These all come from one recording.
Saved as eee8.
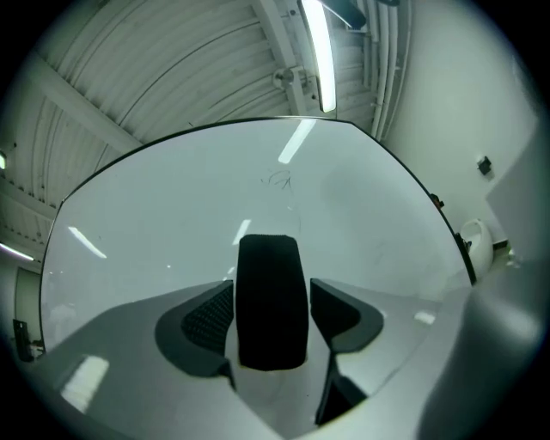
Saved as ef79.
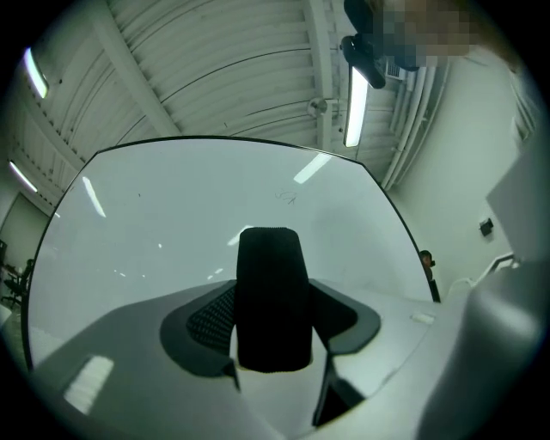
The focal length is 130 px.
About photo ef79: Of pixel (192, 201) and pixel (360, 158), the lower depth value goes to pixel (192, 201).
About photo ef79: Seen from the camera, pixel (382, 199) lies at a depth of 14 in.
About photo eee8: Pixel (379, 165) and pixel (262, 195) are 12 in apart.
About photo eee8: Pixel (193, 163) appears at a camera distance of 7 in.
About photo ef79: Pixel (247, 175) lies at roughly 10 in from the camera.
